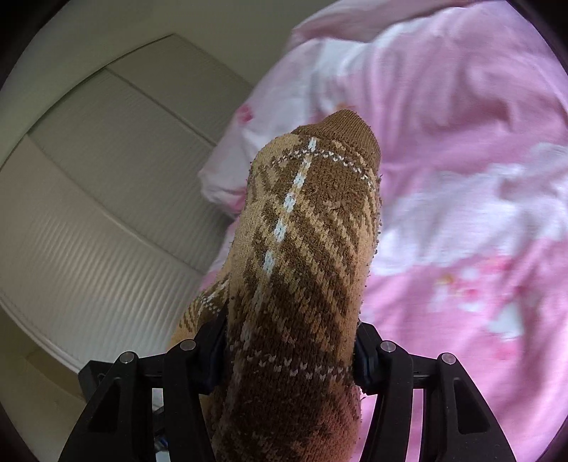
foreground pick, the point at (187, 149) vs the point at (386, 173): The point at (386, 173)
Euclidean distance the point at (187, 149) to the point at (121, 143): 50.0 centimeters
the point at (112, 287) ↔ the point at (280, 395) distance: 129.4 centimeters
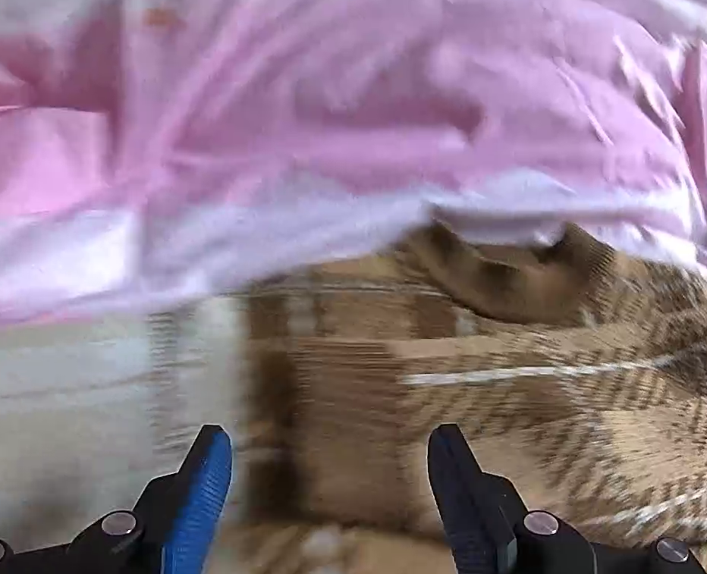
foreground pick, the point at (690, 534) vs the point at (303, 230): The point at (690, 534)
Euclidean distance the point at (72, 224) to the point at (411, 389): 24.7 centimeters
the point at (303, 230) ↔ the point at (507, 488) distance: 20.3 centimeters
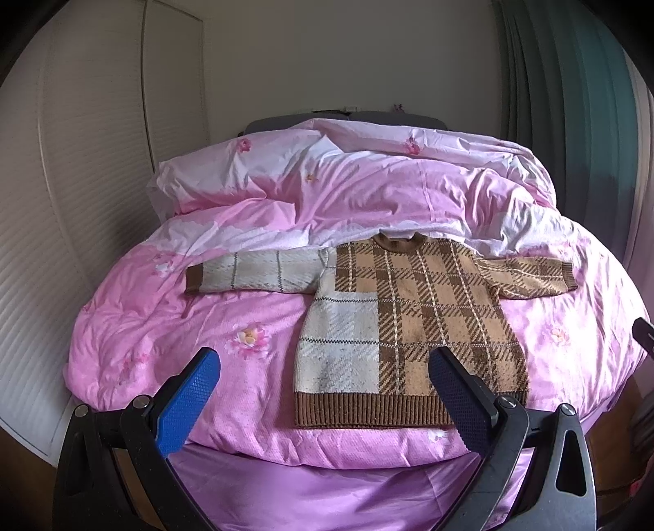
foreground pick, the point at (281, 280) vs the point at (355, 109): The point at (281, 280)
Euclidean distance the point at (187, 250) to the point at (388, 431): 64.4 centimeters
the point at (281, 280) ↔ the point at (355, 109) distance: 213.8 centimeters
